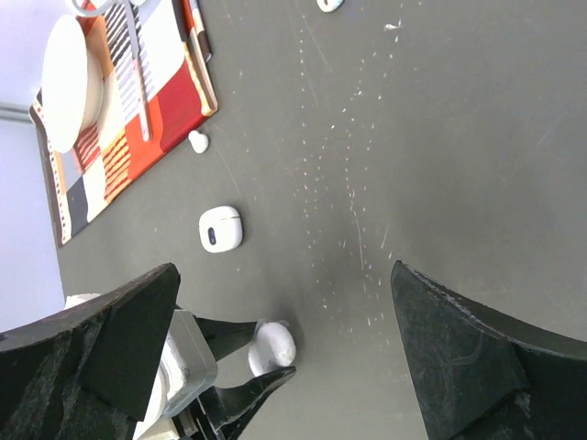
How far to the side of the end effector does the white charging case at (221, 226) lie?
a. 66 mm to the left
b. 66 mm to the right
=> a
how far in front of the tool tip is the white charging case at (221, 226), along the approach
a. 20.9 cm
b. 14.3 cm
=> b
